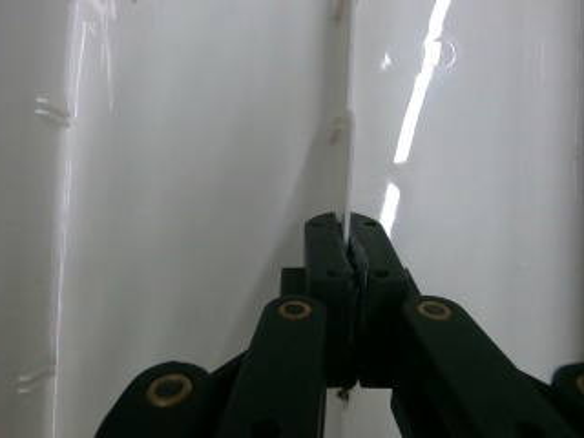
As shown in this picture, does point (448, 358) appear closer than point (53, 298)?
Yes

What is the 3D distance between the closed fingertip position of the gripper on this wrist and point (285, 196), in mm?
73

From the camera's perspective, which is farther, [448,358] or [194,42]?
[194,42]

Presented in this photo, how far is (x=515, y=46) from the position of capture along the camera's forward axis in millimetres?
183

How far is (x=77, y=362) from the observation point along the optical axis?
0.179 metres

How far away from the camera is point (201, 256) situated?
0.181 m

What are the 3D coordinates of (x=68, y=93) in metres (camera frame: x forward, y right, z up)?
(0.180, -0.100, 0.056)

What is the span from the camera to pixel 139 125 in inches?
7.17

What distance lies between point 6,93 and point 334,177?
0.127 m

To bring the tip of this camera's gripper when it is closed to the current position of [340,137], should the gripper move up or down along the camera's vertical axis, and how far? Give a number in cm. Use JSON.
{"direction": "up", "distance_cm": 4.5}

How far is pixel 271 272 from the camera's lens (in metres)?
0.181

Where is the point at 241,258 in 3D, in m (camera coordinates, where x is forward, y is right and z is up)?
(0.181, -0.023, -0.018)

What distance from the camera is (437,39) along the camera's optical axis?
0.598ft

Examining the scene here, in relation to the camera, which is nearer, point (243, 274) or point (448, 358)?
point (448, 358)

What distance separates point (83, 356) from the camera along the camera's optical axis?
0.179 m

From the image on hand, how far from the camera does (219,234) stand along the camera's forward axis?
0.181m

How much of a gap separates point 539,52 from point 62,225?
23.5 centimetres

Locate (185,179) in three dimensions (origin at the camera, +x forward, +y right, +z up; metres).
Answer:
(0.182, -0.048, 0.018)

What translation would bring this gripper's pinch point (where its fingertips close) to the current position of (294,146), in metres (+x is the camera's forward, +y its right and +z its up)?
(0.069, -0.012, 0.041)

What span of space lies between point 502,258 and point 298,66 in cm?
13.0

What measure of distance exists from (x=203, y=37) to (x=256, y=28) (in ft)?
0.081

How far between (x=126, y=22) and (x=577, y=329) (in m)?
0.253

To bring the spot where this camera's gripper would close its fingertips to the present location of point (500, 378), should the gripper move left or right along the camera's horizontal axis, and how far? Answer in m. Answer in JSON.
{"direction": "right", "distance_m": 0.018}

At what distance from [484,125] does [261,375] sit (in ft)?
0.554

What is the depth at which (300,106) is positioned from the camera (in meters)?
0.182
